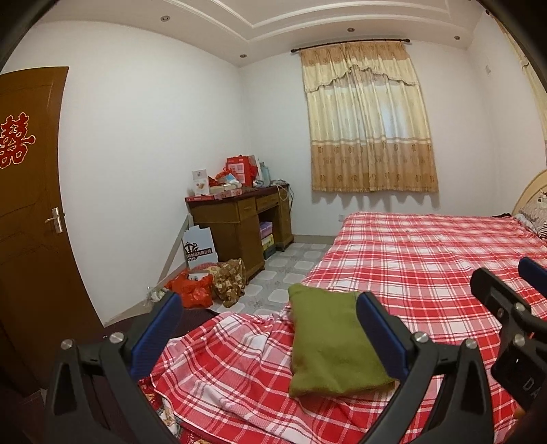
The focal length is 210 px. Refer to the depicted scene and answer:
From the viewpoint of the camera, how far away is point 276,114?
242.6cm

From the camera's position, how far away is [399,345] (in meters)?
0.069

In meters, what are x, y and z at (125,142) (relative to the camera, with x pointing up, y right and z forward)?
(0.705, -1.107, 1.260)

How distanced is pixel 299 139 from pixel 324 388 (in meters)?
2.574

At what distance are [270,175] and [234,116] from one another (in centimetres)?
93.2

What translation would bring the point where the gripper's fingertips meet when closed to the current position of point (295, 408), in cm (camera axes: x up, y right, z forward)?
(-23.3, 4.4, 10.2)

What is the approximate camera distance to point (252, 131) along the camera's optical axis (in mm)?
2652

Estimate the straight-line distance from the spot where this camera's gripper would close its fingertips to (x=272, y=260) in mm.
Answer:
2176

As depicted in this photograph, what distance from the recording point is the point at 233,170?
2333 millimetres

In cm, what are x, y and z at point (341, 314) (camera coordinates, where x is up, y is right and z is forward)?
(-17.4, 15.7, 40.2)

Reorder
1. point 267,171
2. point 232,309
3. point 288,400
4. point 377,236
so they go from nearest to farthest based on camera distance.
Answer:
point 288,400 → point 377,236 → point 232,309 → point 267,171

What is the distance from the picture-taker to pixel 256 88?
242.6 cm

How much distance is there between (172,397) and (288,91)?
115.67 inches

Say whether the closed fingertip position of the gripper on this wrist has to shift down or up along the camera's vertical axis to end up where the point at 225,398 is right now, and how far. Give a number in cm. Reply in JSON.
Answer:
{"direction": "down", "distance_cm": 23.4}

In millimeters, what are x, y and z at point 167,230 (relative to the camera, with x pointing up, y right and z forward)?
(21, -893, 1731)

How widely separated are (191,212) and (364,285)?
179.7cm

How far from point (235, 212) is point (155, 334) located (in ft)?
5.512

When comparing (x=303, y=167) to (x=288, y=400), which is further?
(x=303, y=167)

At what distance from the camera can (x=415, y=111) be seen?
1.555 meters

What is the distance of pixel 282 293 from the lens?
1666 mm

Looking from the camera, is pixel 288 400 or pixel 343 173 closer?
pixel 288 400

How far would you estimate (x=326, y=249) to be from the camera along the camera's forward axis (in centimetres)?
245.0

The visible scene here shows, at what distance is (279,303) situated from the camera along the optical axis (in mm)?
1527

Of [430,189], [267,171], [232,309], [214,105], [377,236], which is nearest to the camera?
[377,236]

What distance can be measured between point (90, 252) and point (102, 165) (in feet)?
2.082

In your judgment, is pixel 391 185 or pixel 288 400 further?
pixel 391 185

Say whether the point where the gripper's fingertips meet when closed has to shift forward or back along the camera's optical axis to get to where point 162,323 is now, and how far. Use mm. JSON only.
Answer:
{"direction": "back", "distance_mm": 42}
